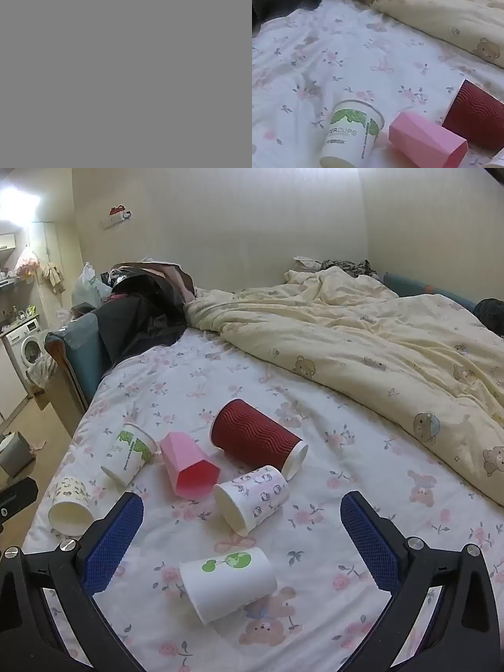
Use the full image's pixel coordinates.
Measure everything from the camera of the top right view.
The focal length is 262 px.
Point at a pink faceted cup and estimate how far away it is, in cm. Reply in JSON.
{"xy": [426, 146], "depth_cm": 30.1}
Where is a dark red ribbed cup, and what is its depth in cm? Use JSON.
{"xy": [485, 118], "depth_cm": 33.5}
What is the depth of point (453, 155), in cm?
29.0
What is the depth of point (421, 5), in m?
0.622
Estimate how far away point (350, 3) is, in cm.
79.3
